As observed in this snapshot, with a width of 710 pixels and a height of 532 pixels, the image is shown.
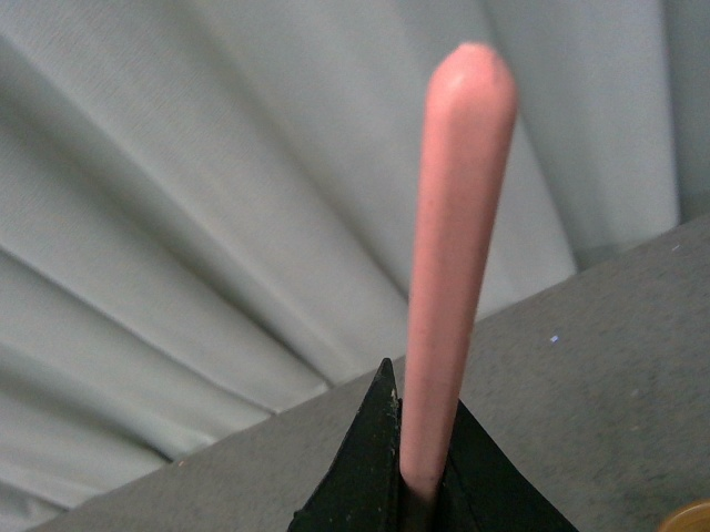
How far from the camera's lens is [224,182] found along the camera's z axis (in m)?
0.319

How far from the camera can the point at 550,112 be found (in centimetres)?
37.2

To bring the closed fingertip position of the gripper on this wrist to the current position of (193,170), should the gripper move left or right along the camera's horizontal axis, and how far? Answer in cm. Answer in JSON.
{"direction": "left", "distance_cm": 12.1}

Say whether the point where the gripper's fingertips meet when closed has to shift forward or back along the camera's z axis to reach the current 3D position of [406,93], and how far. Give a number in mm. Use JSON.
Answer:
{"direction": "forward", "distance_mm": 208}

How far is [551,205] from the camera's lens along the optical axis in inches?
16.25

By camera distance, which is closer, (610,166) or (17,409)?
(610,166)

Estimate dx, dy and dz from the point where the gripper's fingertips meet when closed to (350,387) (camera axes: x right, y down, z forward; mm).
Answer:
(-15, 114, 418)

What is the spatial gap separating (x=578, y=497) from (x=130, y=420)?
19.92 inches

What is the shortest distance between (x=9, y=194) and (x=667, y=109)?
49.4cm

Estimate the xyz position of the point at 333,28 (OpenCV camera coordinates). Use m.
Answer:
(-0.014, -0.156, 0.281)

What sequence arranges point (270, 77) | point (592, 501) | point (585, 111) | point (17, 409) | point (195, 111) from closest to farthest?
point (195, 111) < point (270, 77) < point (592, 501) < point (585, 111) < point (17, 409)

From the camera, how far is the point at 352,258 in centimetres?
40.1

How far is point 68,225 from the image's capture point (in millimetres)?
325

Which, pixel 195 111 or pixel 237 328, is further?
pixel 237 328

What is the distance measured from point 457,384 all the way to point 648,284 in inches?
17.26

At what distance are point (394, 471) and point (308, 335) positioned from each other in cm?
41.6

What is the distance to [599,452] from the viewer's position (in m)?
0.349

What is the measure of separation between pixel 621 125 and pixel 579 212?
104 mm

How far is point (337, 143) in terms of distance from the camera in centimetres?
34.7

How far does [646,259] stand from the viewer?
1.407ft

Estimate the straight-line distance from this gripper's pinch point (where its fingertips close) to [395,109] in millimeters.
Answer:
260

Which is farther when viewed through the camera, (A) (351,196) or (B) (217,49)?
(A) (351,196)

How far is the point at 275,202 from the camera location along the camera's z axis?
0.340 m

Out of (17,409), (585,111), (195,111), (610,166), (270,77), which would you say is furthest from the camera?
(17,409)

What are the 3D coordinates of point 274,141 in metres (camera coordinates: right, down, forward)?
(-0.061, -0.098, 0.330)

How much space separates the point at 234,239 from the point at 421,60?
190 millimetres

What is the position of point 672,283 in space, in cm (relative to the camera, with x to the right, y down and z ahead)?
(29.1, 1.1, 40.1)
